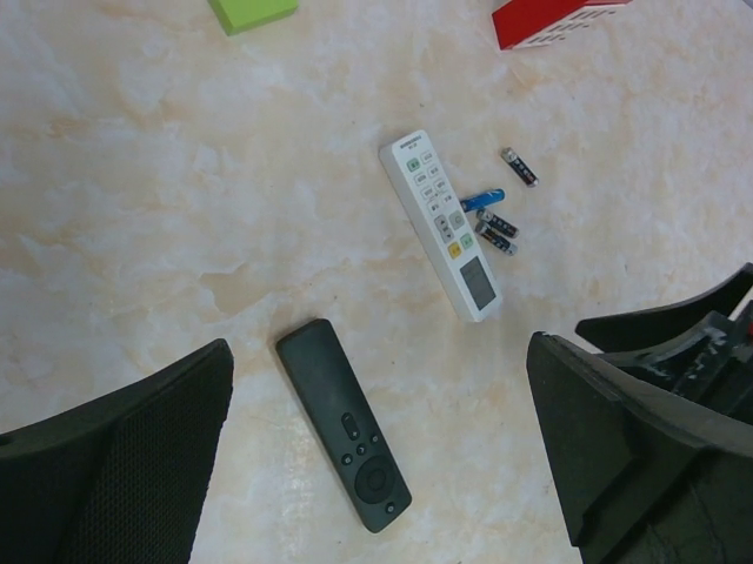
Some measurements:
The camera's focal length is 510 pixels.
end effector to the white remote control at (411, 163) axial (inches) = 8.6
the dark battery at (508, 153) horizontal side vs hand = right
lateral correction for the blue battery at (487, 199) = right
the white remote control offset from gripper (L/R) (inches; positive means right) = 0.7
